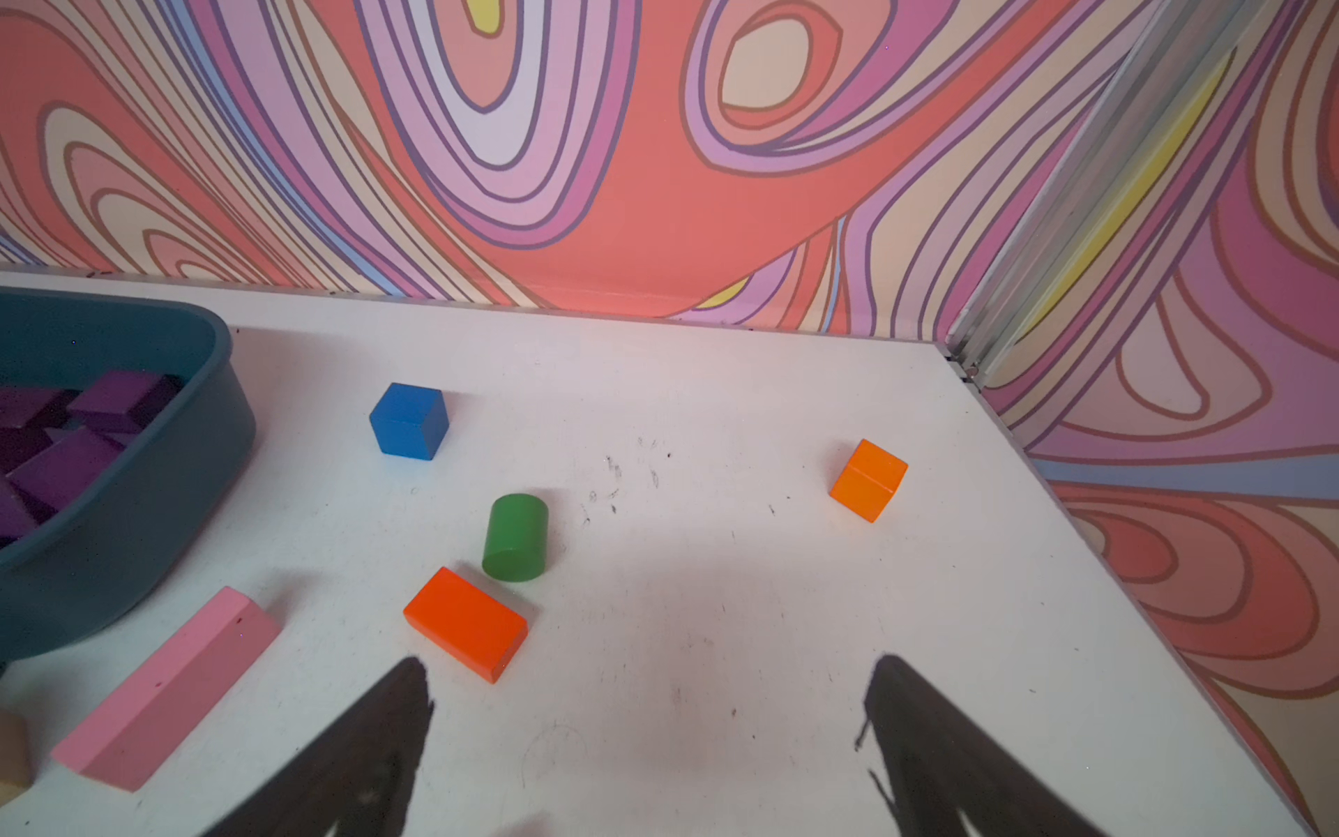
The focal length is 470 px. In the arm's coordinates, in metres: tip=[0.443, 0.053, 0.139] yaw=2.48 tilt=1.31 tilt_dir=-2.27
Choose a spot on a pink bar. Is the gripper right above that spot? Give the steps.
Pink bar: at (164, 699)
Where the gripper would land: (605, 825)
Gap right in the picture ~ -0.163 m
Gap up in the picture ~ 0.026 m
Picture right, in the arm's axes = (cos(yaw), sin(yaw)) = (cos(2.48), sin(2.48)) = (-0.789, 0.614)
Picture up, in the arm's axes = (-sin(yaw), cos(yaw)) = (-0.614, -0.789)
Move = gap right * picture right + gap up * picture up = -0.163 * (-0.789, 0.614) + 0.026 * (-0.614, -0.789) = (0.113, -0.121) m
Goal = tip + move = (0.443, 0.053) + (0.113, -0.121) = (0.556, -0.068) m
Distance to move = sqrt(0.113**2 + (-0.121)**2) = 0.166 m
Lined up (within 0.02 m)? 0.166 >= 0.02, so no
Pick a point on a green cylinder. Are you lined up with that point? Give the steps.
Green cylinder: at (518, 518)
Where the gripper would land: (605, 825)
Gap right in the picture ~ -0.053 m
Gap up in the picture ~ 0.106 m
Picture right, in the arm's axes = (cos(yaw), sin(yaw)) = (cos(2.48), sin(2.48)) = (-0.789, 0.614)
Picture up, in the arm's axes = (-sin(yaw), cos(yaw)) = (-0.614, -0.789)
Move = gap right * picture right + gap up * picture up = -0.053 * (-0.789, 0.614) + 0.106 * (-0.614, -0.789) = (-0.023, -0.116) m
Goal = tip + move = (0.443, 0.053) + (-0.023, -0.116) = (0.420, -0.063) m
Distance to move = sqrt((-0.023)**2 + (-0.116)**2) = 0.118 m
Lined up (within 0.02 m)? 0.118 >= 0.02, so no
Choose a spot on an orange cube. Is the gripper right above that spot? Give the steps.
Orange cube: at (872, 475)
Where the gripper would land: (605, 825)
Gap right in the picture ~ 0.146 m
Gap up in the picture ~ 0.152 m
Picture right, in the arm's axes = (cos(yaw), sin(yaw)) = (cos(2.48), sin(2.48)) = (-0.789, 0.614)
Picture up, in the arm's axes = (-sin(yaw), cos(yaw)) = (-0.614, -0.789)
Move = gap right * picture right + gap up * picture up = 0.146 * (-0.789, 0.614) + 0.152 * (-0.614, -0.789) = (-0.209, -0.030) m
Goal = tip + move = (0.443, 0.053) + (-0.209, -0.030) = (0.234, 0.023) m
Distance to move = sqrt((-0.209)**2 + (-0.030)**2) = 0.211 m
Lined up (within 0.02 m)? 0.211 >= 0.02, so no
